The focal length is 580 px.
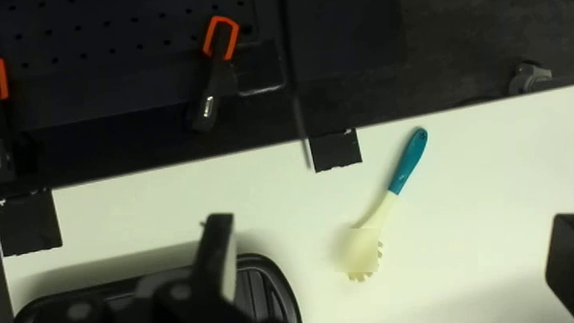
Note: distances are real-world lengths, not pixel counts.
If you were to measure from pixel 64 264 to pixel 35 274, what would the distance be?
0.03 m

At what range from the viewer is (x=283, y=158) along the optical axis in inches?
22.29

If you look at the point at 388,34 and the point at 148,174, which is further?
the point at 388,34

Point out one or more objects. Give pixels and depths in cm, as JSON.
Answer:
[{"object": "spoon", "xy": [384, 211], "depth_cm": 58.5}]

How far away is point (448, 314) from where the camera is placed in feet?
2.04

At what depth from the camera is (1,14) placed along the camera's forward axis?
524 millimetres

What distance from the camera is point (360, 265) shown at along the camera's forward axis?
0.58 m

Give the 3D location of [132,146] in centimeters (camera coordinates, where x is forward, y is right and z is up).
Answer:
(56.7, -15.1, 1.5)

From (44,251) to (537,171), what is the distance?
1.663ft

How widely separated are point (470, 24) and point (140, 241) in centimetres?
114.7

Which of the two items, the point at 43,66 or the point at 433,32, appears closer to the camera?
the point at 43,66

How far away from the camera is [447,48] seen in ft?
4.67

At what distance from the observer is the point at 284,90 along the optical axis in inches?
23.49

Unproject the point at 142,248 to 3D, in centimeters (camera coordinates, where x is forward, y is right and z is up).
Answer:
(53.8, -13.4, -8.1)

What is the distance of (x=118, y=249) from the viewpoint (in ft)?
1.75

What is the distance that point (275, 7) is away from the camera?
0.58m

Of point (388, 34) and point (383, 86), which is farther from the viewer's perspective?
point (383, 86)

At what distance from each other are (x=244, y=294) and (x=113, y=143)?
19.3 cm
